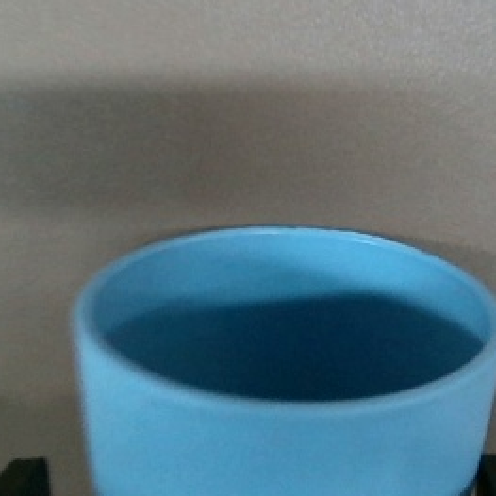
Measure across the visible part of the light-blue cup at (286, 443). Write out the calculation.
Actual span ≈ 7.1 cm
Edge pixels: (87, 443), (481, 443)
Span in pixels = 481 - 87 = 394 px
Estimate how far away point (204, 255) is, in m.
0.169
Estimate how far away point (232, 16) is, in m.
0.158
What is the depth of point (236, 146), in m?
0.164
